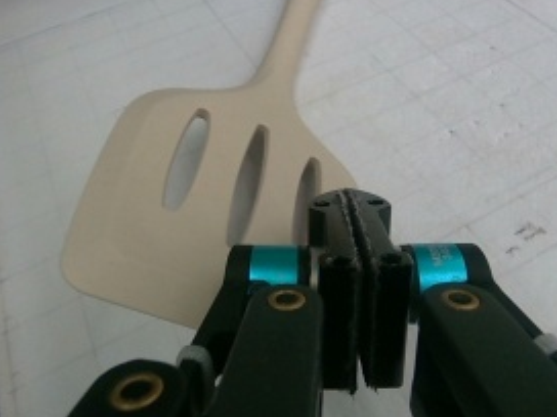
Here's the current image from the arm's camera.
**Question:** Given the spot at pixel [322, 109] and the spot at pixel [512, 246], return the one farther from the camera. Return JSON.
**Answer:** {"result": "spot at pixel [322, 109]"}

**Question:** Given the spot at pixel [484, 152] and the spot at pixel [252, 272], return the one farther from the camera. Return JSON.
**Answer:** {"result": "spot at pixel [484, 152]"}

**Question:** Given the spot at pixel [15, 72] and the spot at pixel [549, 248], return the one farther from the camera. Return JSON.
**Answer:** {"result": "spot at pixel [15, 72]"}

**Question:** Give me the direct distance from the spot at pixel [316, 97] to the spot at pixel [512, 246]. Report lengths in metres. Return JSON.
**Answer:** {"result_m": 0.096}

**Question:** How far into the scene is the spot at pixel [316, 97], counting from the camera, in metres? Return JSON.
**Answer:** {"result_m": 0.185}

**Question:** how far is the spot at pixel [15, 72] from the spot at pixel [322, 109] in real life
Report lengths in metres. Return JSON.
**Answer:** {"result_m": 0.152}

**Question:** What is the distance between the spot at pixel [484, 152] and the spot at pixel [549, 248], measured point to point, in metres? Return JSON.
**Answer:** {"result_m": 0.042}

